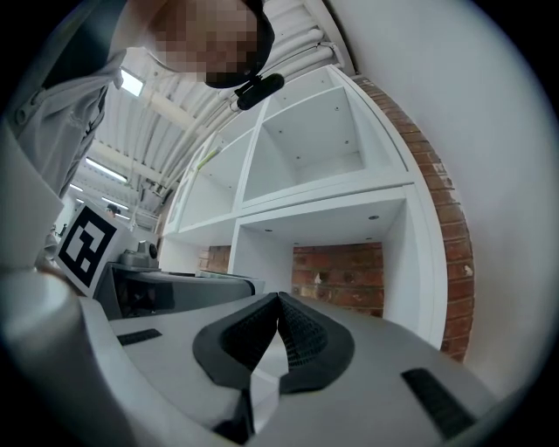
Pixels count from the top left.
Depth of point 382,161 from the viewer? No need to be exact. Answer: 0.16 meters
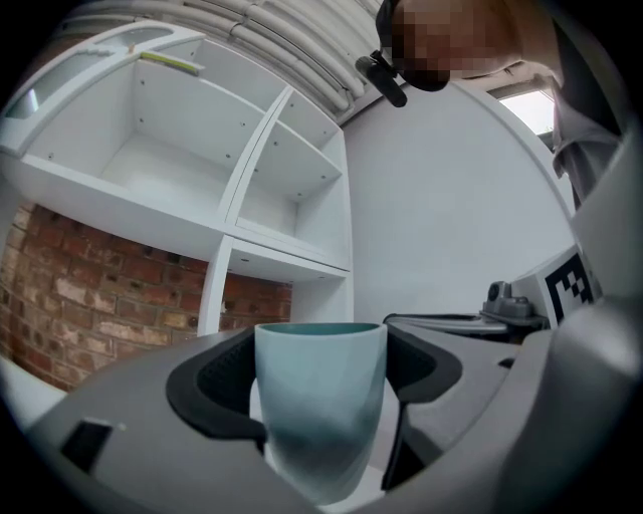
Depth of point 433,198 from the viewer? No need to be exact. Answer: 0.53 meters
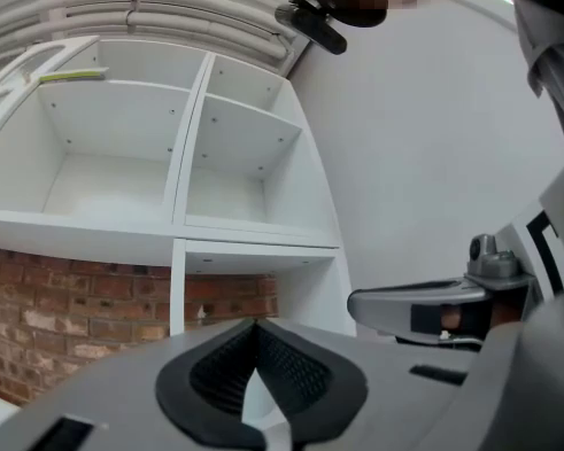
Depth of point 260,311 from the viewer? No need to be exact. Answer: 0.51 meters
